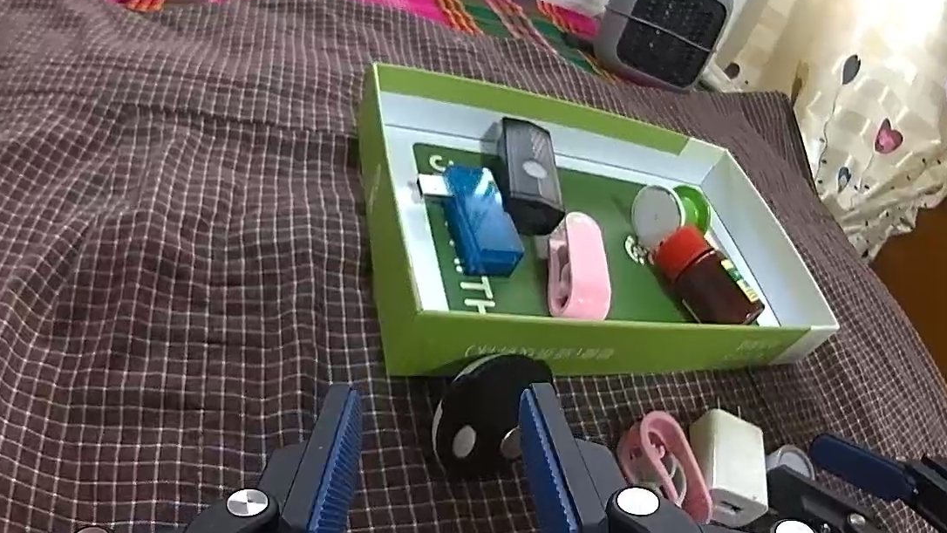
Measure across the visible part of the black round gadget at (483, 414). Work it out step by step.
Real size ≈ 4.2 cm
Opposite edges: (454, 477), (512, 354)
Size in pixels = sqrt((512 - 454)^2 + (477 - 354)^2) = 136 px
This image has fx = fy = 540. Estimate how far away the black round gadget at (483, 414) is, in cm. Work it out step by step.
Distance = focal length * real size / size in pixels = 540 * 4.2 / 136 = 16.7 cm
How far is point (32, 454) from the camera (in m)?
0.118
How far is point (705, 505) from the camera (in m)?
0.160
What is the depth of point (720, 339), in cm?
19.6
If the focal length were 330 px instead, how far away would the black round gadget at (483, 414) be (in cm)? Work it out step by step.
Distance = focal length * real size / size in pixels = 330 * 4.2 / 136 = 10.2 cm
